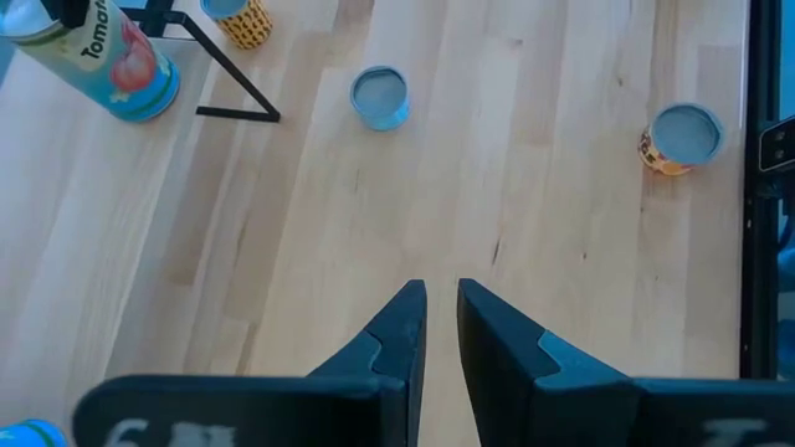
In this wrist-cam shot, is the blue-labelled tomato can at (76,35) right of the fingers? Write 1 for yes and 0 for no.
0
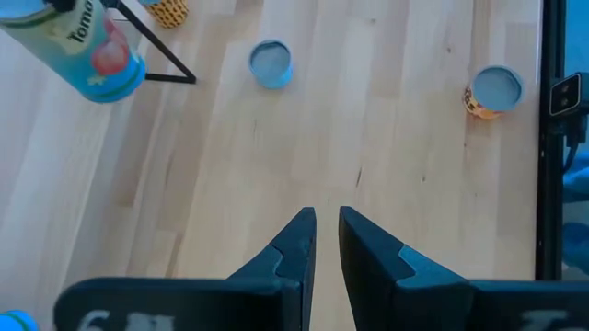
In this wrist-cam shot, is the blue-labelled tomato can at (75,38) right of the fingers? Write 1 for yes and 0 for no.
0
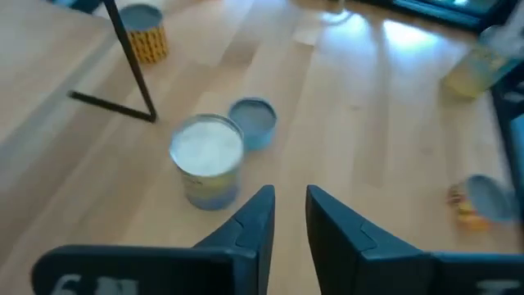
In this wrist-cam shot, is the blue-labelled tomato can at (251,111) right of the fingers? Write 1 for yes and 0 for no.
0
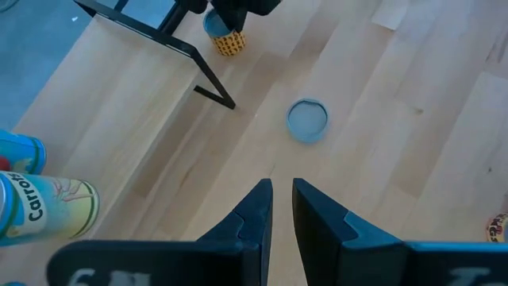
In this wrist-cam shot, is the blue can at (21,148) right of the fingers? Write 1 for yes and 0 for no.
0
